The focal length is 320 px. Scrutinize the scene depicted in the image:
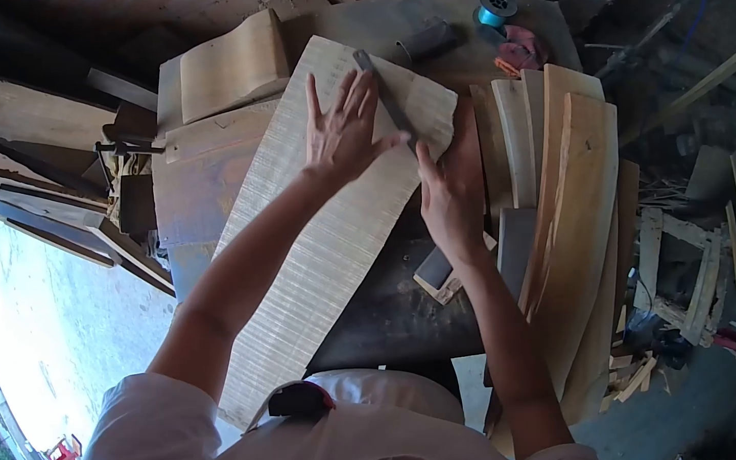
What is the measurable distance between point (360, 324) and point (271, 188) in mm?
274

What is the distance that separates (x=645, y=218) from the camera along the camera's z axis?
40.40 inches

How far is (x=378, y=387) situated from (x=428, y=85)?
433 millimetres

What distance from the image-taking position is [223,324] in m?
0.274

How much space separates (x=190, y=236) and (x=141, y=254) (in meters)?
0.519

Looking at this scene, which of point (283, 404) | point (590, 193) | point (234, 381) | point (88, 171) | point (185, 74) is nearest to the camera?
point (283, 404)

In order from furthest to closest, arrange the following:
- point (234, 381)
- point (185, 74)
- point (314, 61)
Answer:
point (234, 381), point (185, 74), point (314, 61)

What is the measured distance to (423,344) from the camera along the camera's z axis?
1.724ft

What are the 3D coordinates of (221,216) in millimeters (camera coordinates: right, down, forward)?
(-263, -26, 523)

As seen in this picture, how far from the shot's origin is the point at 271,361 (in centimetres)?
53.3

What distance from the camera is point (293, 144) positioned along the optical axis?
1.452ft

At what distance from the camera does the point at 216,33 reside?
793 millimetres

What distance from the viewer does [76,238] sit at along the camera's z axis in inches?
42.88

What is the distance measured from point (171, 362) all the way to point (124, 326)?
179.7 centimetres

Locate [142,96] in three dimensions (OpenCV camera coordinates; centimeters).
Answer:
(-62.5, -38.6, 65.5)

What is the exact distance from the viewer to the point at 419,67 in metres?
0.458

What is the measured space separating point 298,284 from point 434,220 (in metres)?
0.242

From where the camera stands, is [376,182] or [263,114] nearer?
[376,182]

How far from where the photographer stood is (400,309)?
0.523 metres

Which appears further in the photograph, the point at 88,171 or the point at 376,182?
the point at 88,171

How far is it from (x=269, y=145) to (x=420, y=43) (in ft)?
0.969

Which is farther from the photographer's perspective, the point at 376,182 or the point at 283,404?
the point at 376,182

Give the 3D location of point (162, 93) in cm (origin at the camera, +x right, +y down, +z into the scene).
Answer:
(-45.3, -31.3, 54.0)
